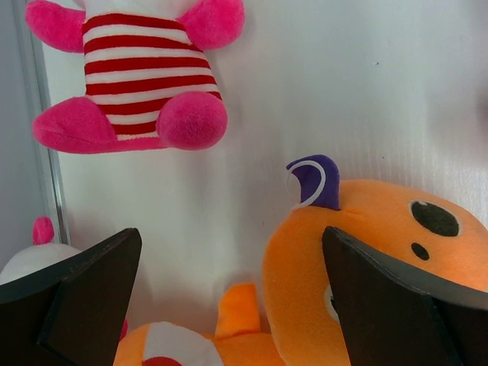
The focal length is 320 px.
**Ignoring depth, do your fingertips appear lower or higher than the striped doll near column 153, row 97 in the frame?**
lower

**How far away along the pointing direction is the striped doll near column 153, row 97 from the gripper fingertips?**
0.084 m

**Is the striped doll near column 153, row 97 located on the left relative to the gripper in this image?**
yes

